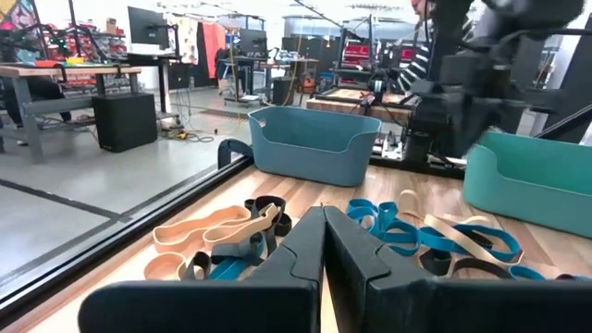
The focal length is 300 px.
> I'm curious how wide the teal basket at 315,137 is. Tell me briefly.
The breadth of the teal basket at 315,137 is about 243 mm.
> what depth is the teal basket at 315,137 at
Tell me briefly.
From the lens, the teal basket at 315,137 is about 767 mm away.
